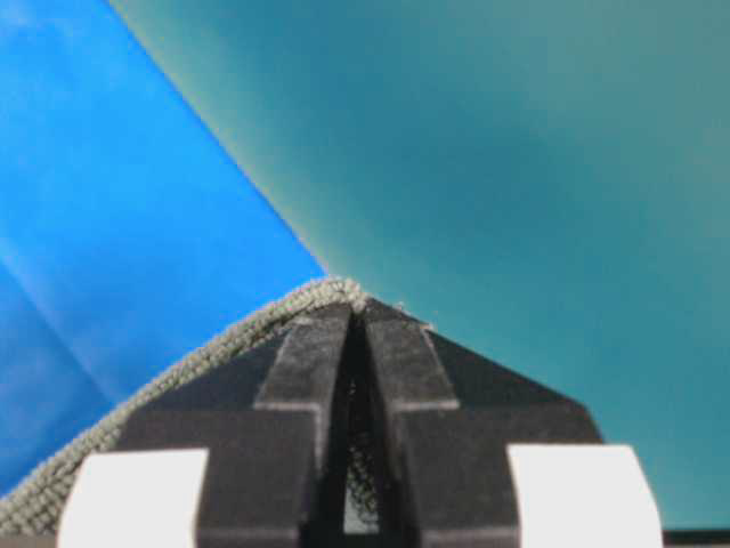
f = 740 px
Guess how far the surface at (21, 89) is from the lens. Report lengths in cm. Around 47.4 cm.
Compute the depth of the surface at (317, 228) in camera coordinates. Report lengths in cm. Estimated at 48.4 cm.
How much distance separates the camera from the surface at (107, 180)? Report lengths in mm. I'd estimate 461 mm.
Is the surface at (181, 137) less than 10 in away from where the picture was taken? no
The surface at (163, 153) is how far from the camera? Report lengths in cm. The camera is 48.1 cm from the surface at (163, 153).
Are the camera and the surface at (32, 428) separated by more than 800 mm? no
